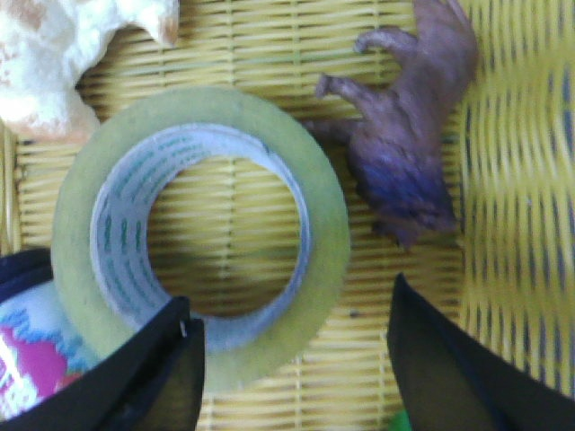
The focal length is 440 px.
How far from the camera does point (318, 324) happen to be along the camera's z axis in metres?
0.159

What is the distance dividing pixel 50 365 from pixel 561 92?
21.4 cm

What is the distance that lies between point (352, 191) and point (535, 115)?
81mm

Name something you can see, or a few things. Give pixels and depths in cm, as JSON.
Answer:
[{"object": "tape", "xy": [199, 233], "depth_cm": 21.6}]

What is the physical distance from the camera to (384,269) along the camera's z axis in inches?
8.27

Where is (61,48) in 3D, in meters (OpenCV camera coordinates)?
(-0.095, -0.066, 0.190)

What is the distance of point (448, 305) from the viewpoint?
20.8cm

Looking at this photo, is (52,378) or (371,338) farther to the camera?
(371,338)

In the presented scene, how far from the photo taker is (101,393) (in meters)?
0.072

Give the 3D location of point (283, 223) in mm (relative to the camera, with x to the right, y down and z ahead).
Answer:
(-1, 9, 214)

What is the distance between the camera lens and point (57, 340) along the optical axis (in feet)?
0.570

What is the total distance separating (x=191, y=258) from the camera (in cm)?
21.5

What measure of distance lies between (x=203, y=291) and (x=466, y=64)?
155 mm

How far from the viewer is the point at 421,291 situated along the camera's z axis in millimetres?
209

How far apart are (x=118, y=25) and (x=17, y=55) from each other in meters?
0.042

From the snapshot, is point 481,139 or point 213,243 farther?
point 213,243

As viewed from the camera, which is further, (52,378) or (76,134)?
(76,134)

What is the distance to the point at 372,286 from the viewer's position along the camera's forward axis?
210 millimetres
